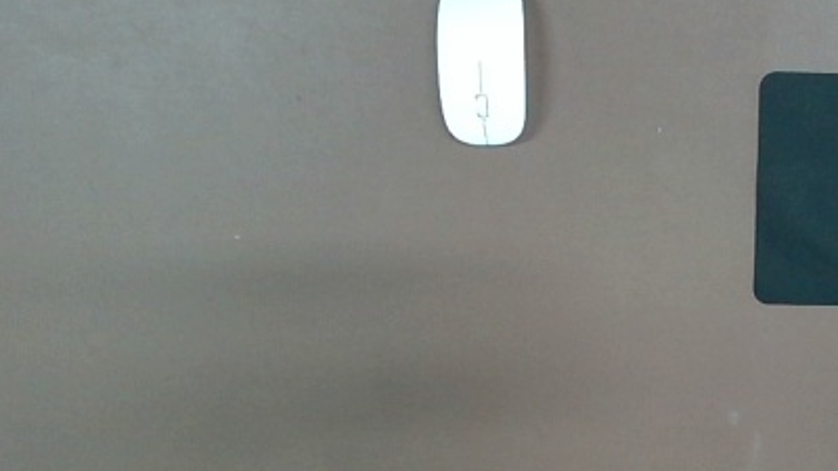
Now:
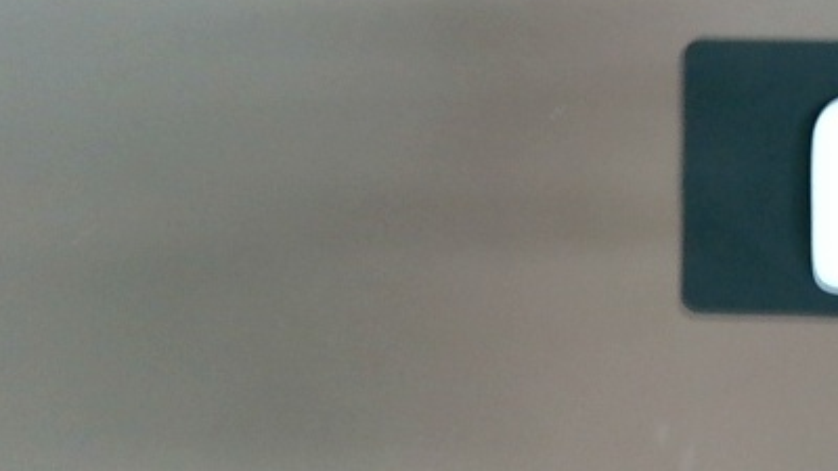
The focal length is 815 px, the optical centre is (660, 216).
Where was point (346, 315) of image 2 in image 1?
[462, 308]
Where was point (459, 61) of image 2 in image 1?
[584, 87]
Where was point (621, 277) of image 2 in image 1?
[703, 271]
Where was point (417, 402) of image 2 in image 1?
[516, 393]
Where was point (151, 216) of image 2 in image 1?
[303, 218]
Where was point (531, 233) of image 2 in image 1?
[630, 232]
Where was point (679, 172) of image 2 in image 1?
[755, 180]
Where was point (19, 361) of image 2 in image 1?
[153, 357]
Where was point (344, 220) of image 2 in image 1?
[472, 221]
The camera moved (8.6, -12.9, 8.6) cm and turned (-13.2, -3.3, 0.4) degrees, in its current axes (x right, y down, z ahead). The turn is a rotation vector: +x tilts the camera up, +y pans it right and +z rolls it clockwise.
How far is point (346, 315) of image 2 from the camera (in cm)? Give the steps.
Match in image 1: (462, 308)
Lens distortion: small
Without the rotation = (462, 308) rotated by (13.2, 3.3, -0.4) degrees = (511, 121)
Parallax in y = 121 − 315 = -194 px
Pixels from centre = 121 − 216 = -95 px
Depth = (focal length × move down − pixels from centre × move ahead) / parallax = (815 × (-12.9) − (-95) × 8.6) / (-194) = (-10513.5 − (-817)) / (-194) = -9696.5 / (-194) = 50.0 cm
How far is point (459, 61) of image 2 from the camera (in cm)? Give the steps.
Match in image 1: (584, 87)
Lens distortion: small
Without the rotation = (584, 87) rotated by (13.2, 3.3, -0.4) degrees = (626, -115)
Parallax in y = -115 − 61 = -176 px
Pixels from centre = -115 − 216 = -331 px
Depth = (focal length × move down − pixels from centre × move ahead) / parallax = (815 × (-12.9) − (-331) × 8.6) / (-176) = (-10513.5 − (-2846.6)) / (-176) = -7666.9 / (-176) = 43.6 cm
